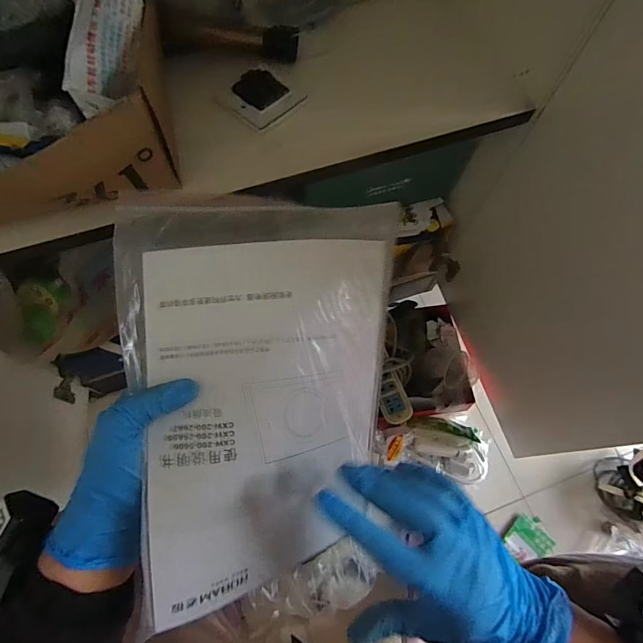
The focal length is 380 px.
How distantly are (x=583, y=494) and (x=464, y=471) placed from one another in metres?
0.25

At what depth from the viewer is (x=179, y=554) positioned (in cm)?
24.6

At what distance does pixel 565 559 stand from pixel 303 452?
0.32 m

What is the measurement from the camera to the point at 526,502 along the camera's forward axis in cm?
76.7

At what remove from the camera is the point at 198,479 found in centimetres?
25.0

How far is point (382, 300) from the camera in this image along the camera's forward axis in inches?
12.28

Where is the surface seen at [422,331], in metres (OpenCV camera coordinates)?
(0.211, 0.025, 0.812)

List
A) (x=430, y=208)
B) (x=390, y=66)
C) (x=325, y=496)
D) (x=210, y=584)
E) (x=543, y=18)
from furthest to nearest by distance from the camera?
(x=430, y=208) → (x=390, y=66) → (x=543, y=18) → (x=210, y=584) → (x=325, y=496)

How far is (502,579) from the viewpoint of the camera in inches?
9.61

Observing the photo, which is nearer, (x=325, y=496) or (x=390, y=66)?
(x=325, y=496)

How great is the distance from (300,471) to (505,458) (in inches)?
26.35

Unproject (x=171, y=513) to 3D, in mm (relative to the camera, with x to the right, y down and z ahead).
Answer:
(-101, 129, 247)

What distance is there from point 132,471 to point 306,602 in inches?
20.43

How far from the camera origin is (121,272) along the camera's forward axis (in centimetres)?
26.5

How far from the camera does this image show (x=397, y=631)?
243mm

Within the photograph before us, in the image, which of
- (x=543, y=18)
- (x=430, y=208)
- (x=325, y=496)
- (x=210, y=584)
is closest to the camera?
(x=325, y=496)

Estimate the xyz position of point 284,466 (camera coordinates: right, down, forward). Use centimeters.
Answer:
(-2.8, 10.8, 27.7)

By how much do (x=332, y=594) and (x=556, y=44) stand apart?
836 mm

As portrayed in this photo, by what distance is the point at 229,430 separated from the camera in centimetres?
25.6

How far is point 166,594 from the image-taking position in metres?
0.24

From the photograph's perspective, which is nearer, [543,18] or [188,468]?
[188,468]

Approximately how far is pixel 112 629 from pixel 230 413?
0.572 ft
